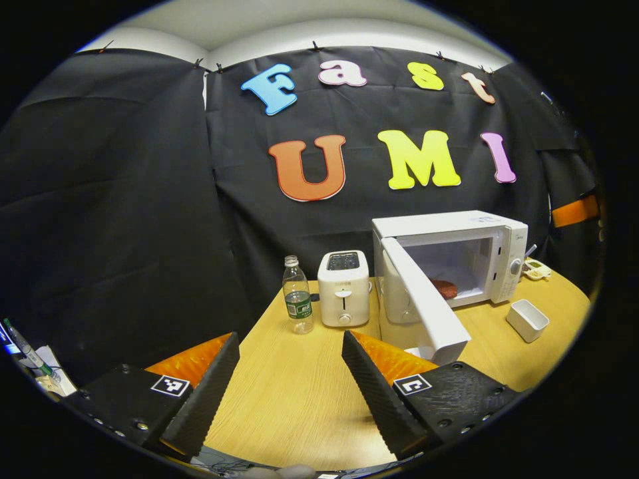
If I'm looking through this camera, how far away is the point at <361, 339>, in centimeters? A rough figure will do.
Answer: The camera is 13 centimeters from the point at <361, 339>.
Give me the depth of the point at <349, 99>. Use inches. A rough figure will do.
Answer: Roughly 28 inches from the viewpoint.
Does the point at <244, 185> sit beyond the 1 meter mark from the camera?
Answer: no
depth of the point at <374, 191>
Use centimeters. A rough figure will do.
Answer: Its depth is about 81 centimeters.
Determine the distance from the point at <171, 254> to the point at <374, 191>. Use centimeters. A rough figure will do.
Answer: It comes to 79 centimeters.
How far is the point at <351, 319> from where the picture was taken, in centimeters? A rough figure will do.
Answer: Somewhere near 47 centimeters.
